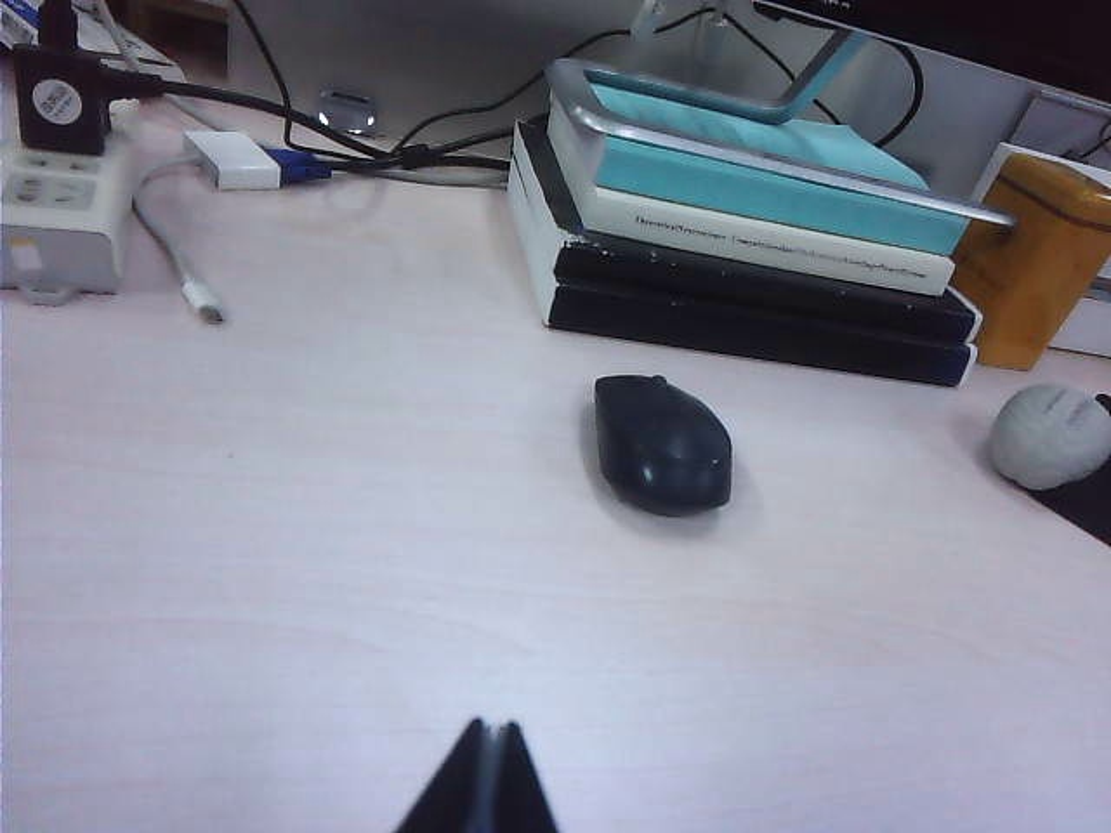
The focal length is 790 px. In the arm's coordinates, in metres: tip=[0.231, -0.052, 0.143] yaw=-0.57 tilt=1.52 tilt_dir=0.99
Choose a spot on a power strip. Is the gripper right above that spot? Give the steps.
Power strip: pixel (61, 209)
Where the gripper would land: below the image
Error right in the image ≈ -0.211 m
Error up in the image ≈ 0.288 m
Image right, in the arm's axes = (cos(yaw), sin(yaw)) = (cos(-0.57), sin(-0.57)) = (0.842, -0.540)
Image up, in the arm's axes = (-sin(yaw), cos(yaw)) = (0.540, 0.842)
Move = error right × image right + error up × image up = -0.211 × (0.842, -0.540) + 0.288 × (0.540, 0.842) = (-0.022, 0.356) m
New position = tip + move = (0.231, -0.052) + (-0.022, 0.356) = (0.209, 0.304) m
Distance to move = √((-0.022)² + 0.356²) = 0.357 m
Lined up (within 0.02 m)? 0.357 ≥ 0.02, so no
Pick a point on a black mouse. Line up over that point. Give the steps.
Black mouse: pixel (660, 443)
Where the gripper would land: below the image
Error right in the image ≈ 0.068 m
Error up in the image ≈ 0.220 m
Image right, in the arm's axes = (cos(yaw), sin(yaw)) = (cos(-0.57), sin(-0.57)) = (0.842, -0.540)
Image up, in the arm's axes = (-sin(yaw), cos(yaw)) = (0.540, 0.842)
Move = error right × image right + error up × image up = 0.068 × (0.842, -0.540) + 0.220 × (0.540, 0.842) = (0.176, 0.149) m
New position = tip + move = (0.231, -0.052) + (0.176, 0.149) = (0.407, 0.097) m
Distance to move = √(0.176² + 0.149²) = 0.231 m
Lined up before moving (within 0.02 m)? 0.231 ≥ 0.02, so no
